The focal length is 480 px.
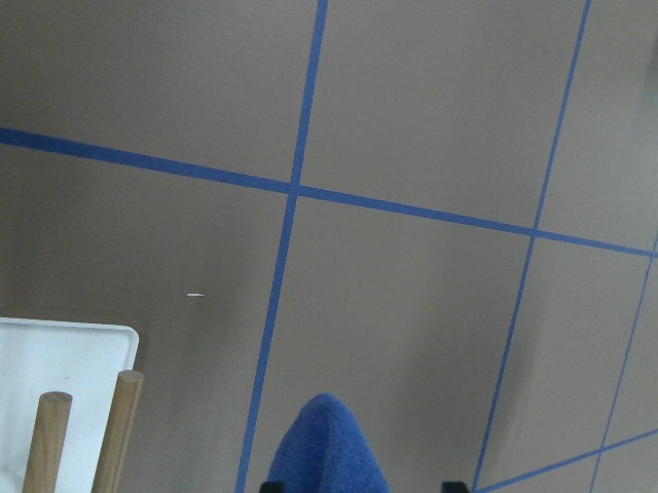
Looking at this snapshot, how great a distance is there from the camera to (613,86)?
0.723m

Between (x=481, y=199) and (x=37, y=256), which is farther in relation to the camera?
(x=481, y=199)

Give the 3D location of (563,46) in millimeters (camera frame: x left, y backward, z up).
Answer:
(-312, -635, 270)

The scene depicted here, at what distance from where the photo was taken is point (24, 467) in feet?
1.177

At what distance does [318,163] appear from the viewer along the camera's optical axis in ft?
1.492

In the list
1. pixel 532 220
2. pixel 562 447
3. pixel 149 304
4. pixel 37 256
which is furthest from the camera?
pixel 562 447

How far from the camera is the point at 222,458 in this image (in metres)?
0.457

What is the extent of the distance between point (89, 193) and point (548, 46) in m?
0.575

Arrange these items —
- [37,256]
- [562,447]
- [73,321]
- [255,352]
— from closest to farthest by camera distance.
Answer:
[37,256]
[73,321]
[255,352]
[562,447]

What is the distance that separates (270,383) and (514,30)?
49.6 cm

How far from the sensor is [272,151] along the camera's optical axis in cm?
42.6

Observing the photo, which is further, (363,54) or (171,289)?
(363,54)

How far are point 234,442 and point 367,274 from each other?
0.214 meters

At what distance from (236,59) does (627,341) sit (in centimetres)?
90.9

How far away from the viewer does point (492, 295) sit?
65.1cm

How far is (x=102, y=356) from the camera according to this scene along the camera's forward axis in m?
0.376

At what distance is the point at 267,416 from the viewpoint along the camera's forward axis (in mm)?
477

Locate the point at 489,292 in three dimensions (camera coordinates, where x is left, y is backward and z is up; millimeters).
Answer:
(-216, -645, -58)

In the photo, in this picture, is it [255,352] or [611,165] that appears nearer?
[255,352]

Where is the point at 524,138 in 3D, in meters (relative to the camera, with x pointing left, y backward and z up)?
(-0.255, -0.624, 0.145)

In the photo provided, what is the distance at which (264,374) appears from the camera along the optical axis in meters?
0.466

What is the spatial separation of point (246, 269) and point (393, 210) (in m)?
0.179
